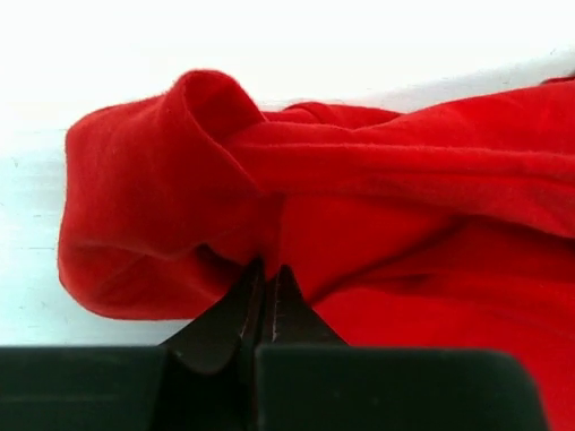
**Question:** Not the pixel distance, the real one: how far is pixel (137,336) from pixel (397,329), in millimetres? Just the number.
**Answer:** 105

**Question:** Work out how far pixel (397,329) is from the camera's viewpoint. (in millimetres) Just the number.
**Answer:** 170

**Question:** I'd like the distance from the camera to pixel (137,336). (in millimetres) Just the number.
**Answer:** 182

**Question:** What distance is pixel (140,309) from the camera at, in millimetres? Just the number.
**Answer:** 154

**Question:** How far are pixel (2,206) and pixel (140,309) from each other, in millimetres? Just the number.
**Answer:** 61

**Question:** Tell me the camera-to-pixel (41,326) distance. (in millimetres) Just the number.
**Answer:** 173

